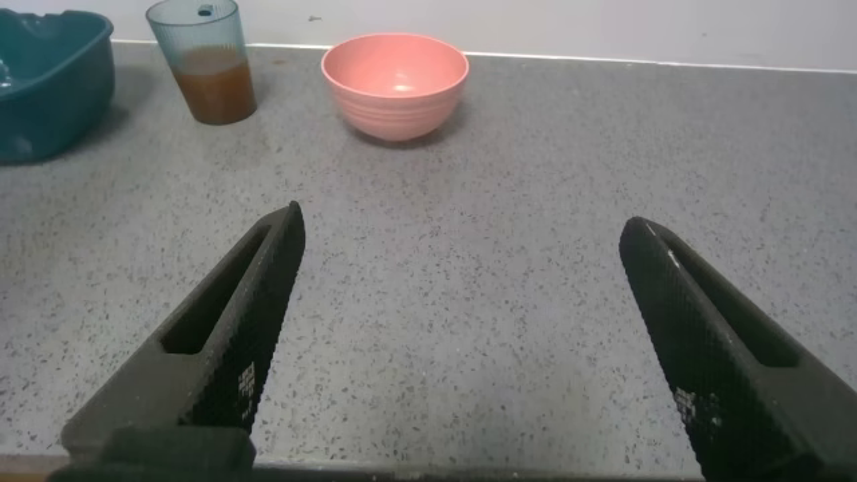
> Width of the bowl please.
12 cm
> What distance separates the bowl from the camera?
50 cm
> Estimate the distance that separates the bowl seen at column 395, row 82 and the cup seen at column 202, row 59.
20 cm
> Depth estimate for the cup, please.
42 cm
